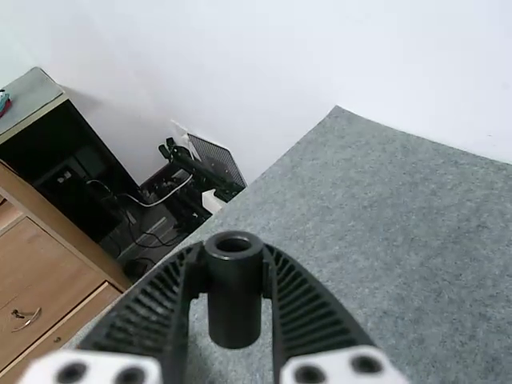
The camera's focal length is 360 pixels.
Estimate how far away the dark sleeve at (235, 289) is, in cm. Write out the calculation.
Physical size ≈ 4.3 cm
Edges: (235, 230), (235, 348)
Size in pixels = 348 - 230 = 118 px
Depth = focal length * physical size / size in pixels = 360 * 4.3 / 118 = 13.1 cm
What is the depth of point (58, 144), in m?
1.312
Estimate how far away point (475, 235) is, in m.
0.398
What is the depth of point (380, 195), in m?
0.475
